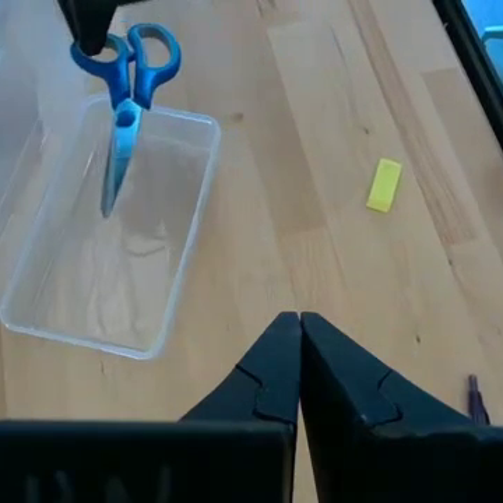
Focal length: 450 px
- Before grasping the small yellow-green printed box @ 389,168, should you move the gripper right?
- yes
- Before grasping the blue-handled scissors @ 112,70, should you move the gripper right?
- no
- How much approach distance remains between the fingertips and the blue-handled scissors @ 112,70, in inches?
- 8.8 in
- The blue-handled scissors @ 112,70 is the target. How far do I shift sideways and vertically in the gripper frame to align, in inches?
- 4.2 in left, 2.7 in up
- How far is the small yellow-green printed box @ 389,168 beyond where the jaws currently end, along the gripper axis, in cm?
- 32.7 cm
